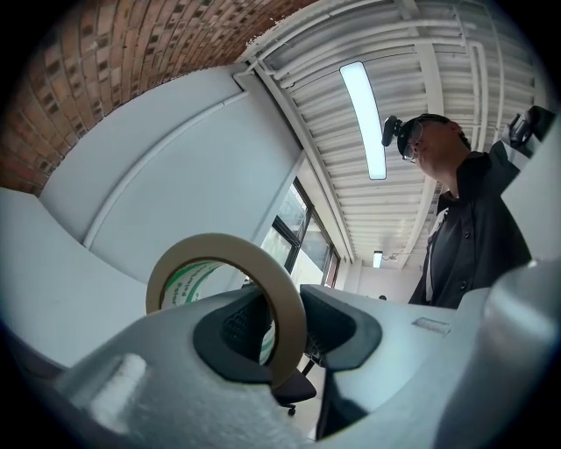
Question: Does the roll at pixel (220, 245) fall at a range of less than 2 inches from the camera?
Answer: No

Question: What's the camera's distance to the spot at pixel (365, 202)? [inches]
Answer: Roughly 88.0 inches

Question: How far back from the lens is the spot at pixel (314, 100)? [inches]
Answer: Roughly 48.9 inches

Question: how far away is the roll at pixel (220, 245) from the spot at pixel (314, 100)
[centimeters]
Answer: Roughly 191.7 centimeters

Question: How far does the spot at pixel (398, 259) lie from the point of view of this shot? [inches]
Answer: Roughly 120.4 inches

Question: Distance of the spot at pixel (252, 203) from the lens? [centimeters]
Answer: Roughly 107.1 centimeters

